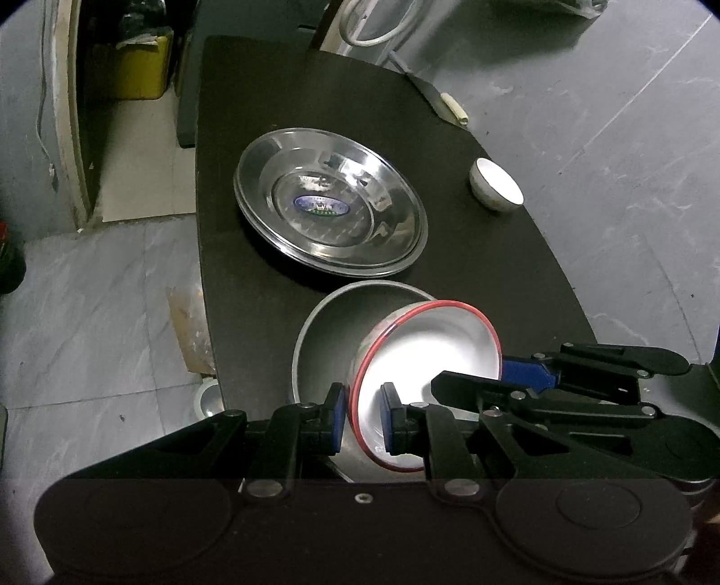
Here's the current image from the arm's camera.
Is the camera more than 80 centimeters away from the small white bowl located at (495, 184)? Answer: No.
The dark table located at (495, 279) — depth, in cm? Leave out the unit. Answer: 34.6
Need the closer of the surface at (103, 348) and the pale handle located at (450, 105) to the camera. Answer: pale handle located at (450, 105)
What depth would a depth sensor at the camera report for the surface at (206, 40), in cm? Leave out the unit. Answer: 35.8
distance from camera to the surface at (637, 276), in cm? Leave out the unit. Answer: 34.7
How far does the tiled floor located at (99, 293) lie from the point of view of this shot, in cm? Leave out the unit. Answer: 78.4
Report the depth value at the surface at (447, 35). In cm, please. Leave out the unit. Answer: 53.5
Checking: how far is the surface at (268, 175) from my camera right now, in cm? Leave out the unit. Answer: 24.1
